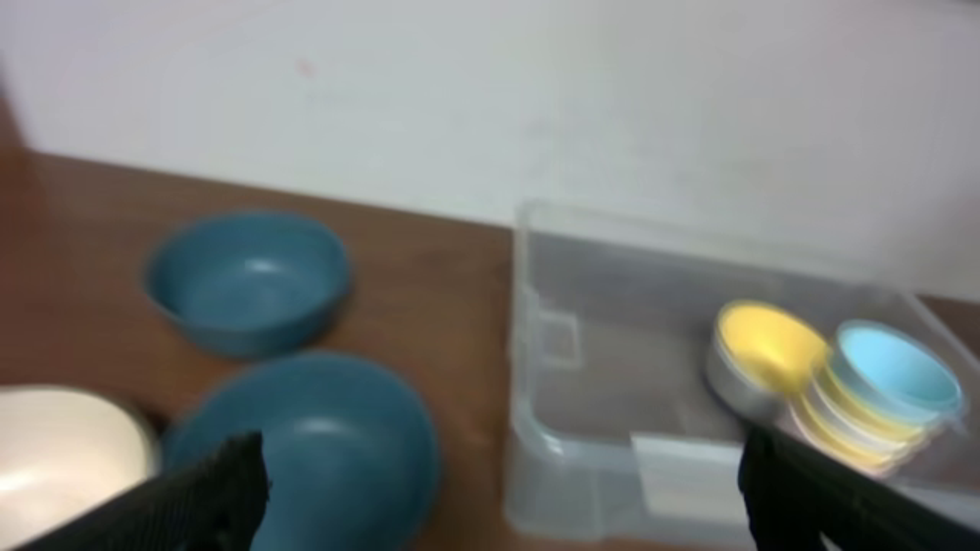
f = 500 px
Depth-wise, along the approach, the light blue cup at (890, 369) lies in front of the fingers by 23.3 cm.
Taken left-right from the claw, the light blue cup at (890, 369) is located 30.0 cm to the right.
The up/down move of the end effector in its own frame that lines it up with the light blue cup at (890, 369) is 15.5 cm down.
